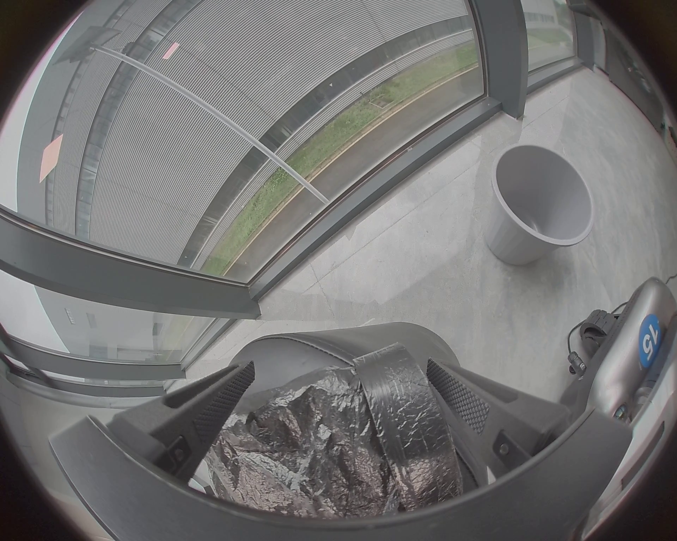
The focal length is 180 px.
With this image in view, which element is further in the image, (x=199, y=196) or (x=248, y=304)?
(x=248, y=304)

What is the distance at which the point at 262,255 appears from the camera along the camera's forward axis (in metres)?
0.768

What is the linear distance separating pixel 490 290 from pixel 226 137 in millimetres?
802

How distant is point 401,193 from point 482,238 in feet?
1.021

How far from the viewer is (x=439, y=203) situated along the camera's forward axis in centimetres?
52.7

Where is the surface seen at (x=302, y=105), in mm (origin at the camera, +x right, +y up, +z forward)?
(-93, 432, 368)

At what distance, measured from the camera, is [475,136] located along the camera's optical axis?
487 mm

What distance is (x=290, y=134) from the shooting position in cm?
42.4

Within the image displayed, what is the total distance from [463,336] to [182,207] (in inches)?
35.29

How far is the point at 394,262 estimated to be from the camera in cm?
56.9

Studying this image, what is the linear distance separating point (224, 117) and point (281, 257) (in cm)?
56.3

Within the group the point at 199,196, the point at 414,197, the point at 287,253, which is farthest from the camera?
the point at 287,253

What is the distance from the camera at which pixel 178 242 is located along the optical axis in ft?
1.681

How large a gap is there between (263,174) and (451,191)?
59.7 cm

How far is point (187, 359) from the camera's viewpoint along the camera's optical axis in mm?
1238

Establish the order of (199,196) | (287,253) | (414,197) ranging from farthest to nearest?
(287,253), (414,197), (199,196)

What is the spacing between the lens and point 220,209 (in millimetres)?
510

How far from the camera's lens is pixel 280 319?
30.35 inches

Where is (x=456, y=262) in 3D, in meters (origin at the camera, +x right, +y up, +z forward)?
(0.339, 0.025, 0.470)

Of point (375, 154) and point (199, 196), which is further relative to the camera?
point (375, 154)

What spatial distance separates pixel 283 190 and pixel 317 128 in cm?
22.3

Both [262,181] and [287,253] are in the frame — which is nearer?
[262,181]

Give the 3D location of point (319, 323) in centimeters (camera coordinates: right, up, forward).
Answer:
(-7.1, -19.2, 66.5)
